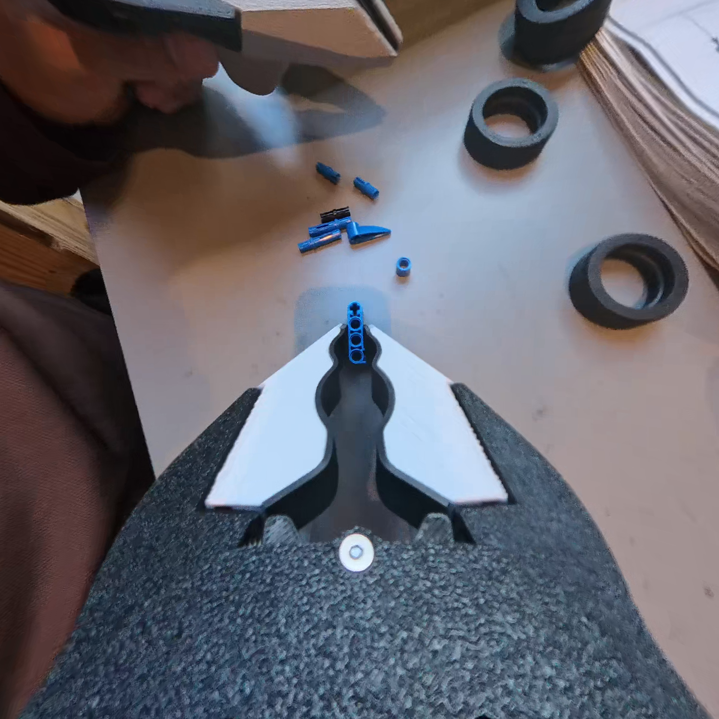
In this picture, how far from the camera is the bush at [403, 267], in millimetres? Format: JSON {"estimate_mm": 158}
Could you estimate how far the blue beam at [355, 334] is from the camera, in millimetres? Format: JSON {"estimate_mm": 139}
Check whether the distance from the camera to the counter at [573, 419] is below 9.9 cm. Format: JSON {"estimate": false}
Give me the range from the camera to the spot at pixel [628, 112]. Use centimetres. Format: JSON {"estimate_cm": 15.4}
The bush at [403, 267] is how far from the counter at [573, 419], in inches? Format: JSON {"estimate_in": 4.3}
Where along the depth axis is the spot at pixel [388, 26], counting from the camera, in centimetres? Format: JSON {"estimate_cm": 12.4}
